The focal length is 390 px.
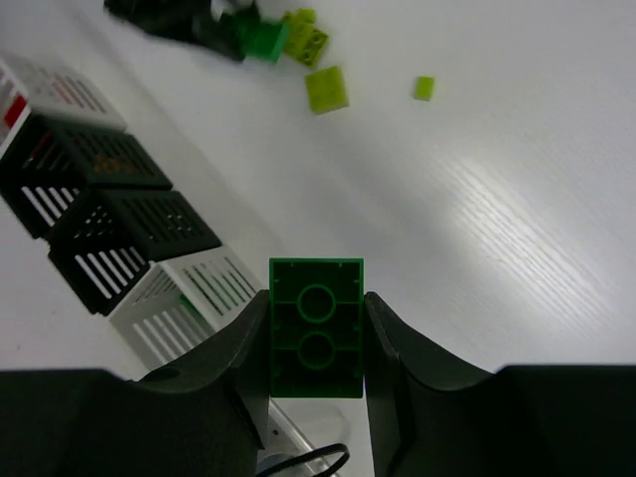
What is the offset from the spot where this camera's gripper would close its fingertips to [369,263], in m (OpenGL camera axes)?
(0.043, 0.003, -0.211)

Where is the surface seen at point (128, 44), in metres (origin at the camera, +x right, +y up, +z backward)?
(-0.206, 0.208, -0.405)

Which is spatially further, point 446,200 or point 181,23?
point 446,200

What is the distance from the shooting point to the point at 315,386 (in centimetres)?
12.7

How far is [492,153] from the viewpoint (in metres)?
0.320

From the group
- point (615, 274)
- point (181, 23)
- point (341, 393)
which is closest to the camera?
point (341, 393)

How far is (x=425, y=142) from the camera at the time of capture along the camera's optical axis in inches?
13.16

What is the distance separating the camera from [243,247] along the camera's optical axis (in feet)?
1.295

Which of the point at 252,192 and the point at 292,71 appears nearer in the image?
the point at 292,71

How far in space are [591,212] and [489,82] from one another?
5.16 inches

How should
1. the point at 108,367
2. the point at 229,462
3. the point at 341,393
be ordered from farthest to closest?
the point at 108,367 → the point at 341,393 → the point at 229,462

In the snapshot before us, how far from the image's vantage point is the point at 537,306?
324 millimetres

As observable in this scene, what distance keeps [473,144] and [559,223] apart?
9.4cm

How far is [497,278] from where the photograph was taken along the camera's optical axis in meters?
0.330

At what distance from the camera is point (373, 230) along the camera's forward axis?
0.356 metres

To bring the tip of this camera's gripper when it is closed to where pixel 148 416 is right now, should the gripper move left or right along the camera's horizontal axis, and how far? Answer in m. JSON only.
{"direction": "left", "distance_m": 0.018}

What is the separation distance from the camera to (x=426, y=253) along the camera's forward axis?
1.130 ft

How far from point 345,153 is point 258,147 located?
0.282 ft

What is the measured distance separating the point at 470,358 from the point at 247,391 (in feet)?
0.998

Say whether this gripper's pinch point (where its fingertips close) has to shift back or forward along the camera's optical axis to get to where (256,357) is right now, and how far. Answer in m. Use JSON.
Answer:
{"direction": "back", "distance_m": 0.050}

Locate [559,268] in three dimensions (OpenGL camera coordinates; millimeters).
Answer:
(191, -21, -316)

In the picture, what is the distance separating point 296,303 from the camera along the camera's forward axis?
0.128m

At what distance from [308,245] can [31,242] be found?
1.153 feet

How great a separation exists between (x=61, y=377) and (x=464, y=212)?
0.332 meters

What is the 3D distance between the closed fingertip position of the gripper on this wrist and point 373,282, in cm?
21.8

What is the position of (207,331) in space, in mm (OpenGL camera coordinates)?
(-121, -90, -401)

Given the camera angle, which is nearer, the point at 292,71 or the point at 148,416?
the point at 148,416
